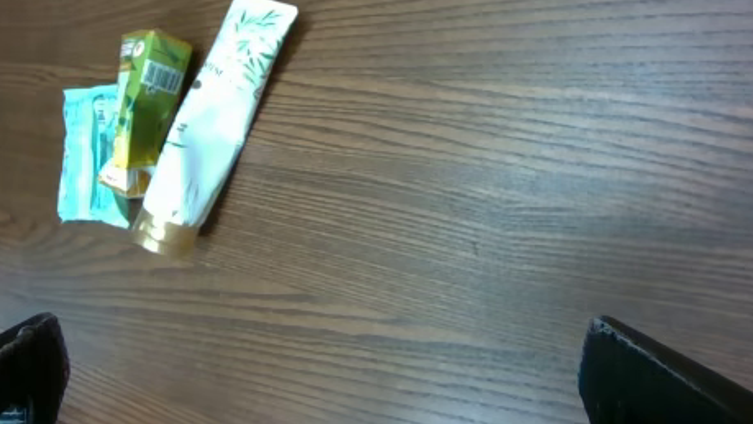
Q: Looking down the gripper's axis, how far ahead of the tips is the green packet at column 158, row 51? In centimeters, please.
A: That'd be 34.2 cm.
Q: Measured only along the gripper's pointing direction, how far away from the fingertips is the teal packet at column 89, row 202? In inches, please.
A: Approximately 13.0 in.
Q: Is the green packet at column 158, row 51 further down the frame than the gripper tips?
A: No.
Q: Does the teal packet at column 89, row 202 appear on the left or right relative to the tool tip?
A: Going by the photo, left.
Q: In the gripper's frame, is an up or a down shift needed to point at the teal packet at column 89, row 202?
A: For pointing at the teal packet at column 89, row 202, the required vertical shift in the end effector's frame is down.
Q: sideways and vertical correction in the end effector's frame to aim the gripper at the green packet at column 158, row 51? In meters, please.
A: It's 0.130 m to the left and 0.034 m down.
